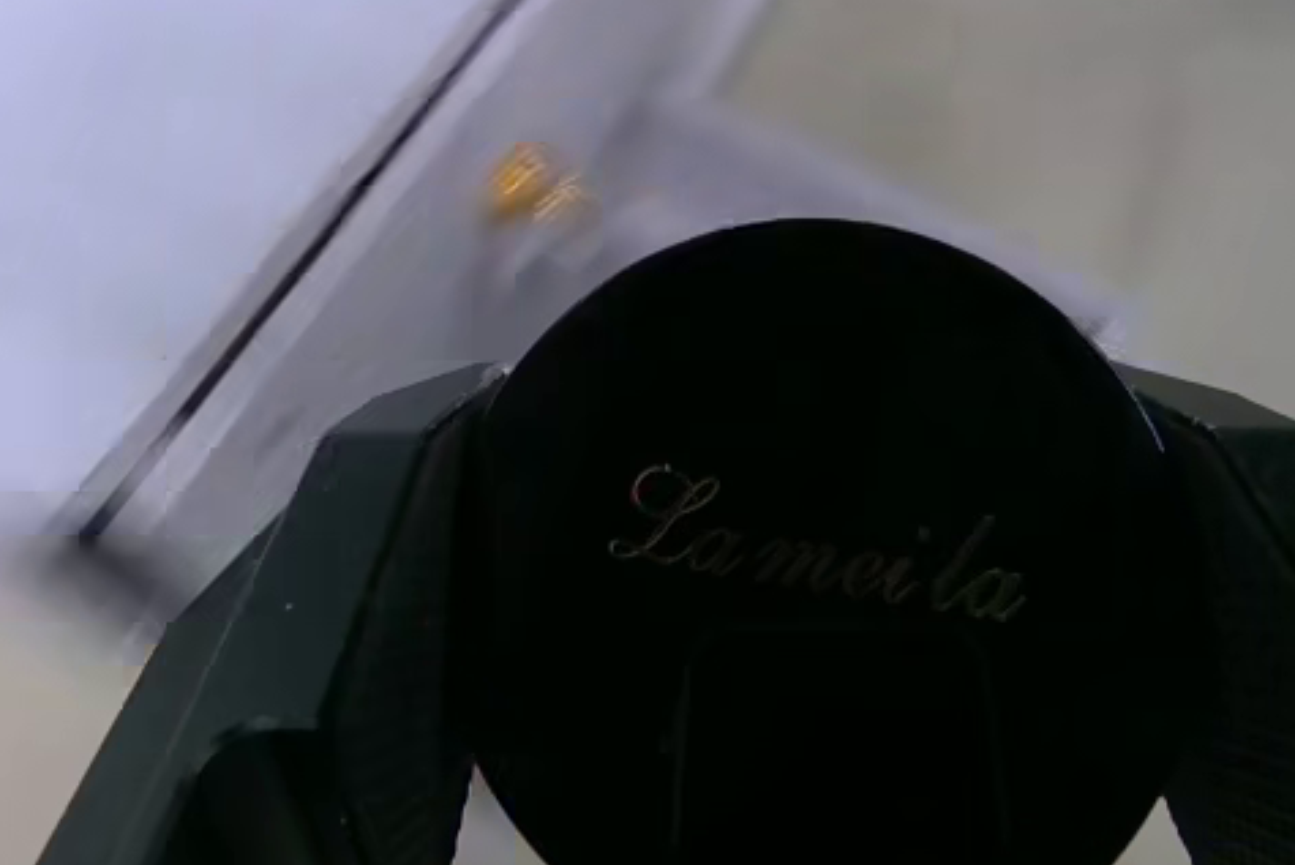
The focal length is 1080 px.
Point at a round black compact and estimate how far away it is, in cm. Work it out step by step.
Pixel: (838, 615)
Edge pixels: (489, 596), (1195, 596)
Apparent size = 1195 - 489 = 706 px
Real size ≈ 4.9 cm
Depth = focal length * real size / apparent size = 1080 * 4.9 / 706 = 7.5 cm
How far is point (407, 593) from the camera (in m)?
0.066
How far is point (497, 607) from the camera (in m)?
0.074
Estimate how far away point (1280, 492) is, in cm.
6.8
